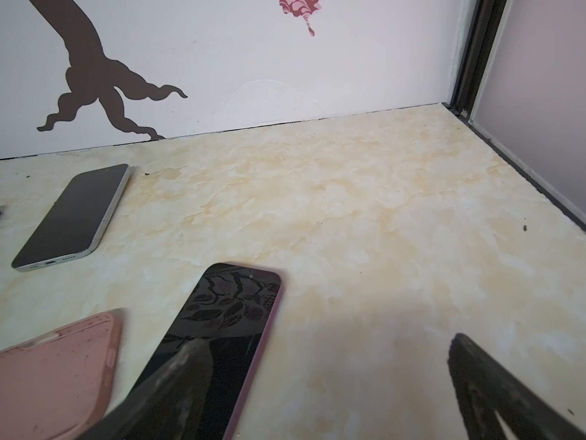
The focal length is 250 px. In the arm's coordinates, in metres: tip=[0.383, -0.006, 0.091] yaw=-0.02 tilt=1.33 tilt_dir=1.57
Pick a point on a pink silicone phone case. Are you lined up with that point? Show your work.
Pink silicone phone case: pixel (49, 378)
Spot straight below the gripper: (336, 407)
Error right in the picture ≈ -0.196 m
Error up in the picture ≈ 0.021 m
Picture right, in the arm's axes = (cos(yaw), sin(yaw)) = (cos(-0.02), sin(-0.02)) = (1.000, -0.020)
Picture up, in the arm's axes = (-sin(yaw), cos(yaw)) = (0.020, 1.000)
Move = error right × picture right + error up × picture up = -0.196 × (1.000, -0.020) + 0.021 × (0.020, 1.000) = (-0.196, 0.025) m
New position = tip + move = (0.383, -0.006) + (-0.196, 0.025) = (0.187, 0.019) m
Distance to move = √((-0.196)² + 0.025²) = 0.198 m
Lined up (within 0.02 m)? 0.198 ≥ 0.02, so no
